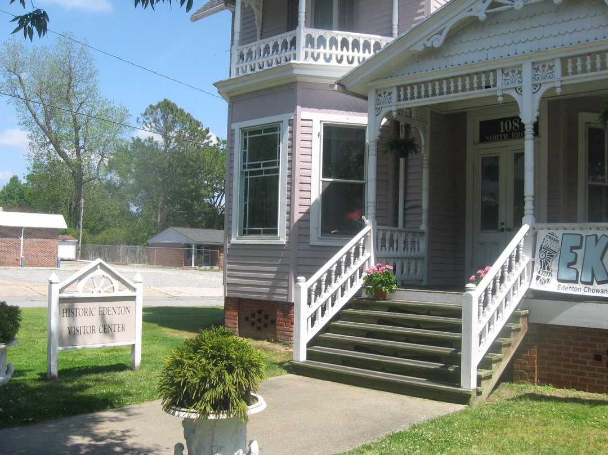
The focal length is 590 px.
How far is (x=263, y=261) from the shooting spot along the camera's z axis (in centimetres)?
1161

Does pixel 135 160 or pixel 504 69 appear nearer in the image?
pixel 504 69

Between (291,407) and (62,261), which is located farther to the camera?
(62,261)

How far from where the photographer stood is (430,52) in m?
9.21

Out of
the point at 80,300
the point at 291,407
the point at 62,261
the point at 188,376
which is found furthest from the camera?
the point at 62,261

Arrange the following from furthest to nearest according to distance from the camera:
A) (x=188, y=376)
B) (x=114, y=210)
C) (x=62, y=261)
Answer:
(x=114, y=210)
(x=62, y=261)
(x=188, y=376)

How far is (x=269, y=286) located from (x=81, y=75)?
44.9 meters

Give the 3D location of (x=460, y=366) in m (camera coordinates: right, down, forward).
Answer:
(1.90, 1.69, 7.21)

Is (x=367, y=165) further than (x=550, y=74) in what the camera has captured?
Yes

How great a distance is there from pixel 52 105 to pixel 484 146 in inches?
1828

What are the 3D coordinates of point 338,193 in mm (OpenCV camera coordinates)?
(665, -654, 11398)

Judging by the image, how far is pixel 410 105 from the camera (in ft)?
31.0

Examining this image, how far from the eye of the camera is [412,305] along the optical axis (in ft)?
28.1

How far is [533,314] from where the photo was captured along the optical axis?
7.85 metres

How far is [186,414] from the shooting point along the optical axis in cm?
380

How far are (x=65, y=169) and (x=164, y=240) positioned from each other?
1156cm

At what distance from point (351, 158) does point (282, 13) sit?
164 inches

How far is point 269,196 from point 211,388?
8.17 metres

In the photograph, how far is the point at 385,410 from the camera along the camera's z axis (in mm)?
6469

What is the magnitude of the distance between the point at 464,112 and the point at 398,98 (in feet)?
7.64

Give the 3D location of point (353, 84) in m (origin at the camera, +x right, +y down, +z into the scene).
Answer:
(0.82, -2.37, 9.80)

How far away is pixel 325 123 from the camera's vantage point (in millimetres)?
11375

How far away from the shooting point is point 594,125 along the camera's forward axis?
1019cm
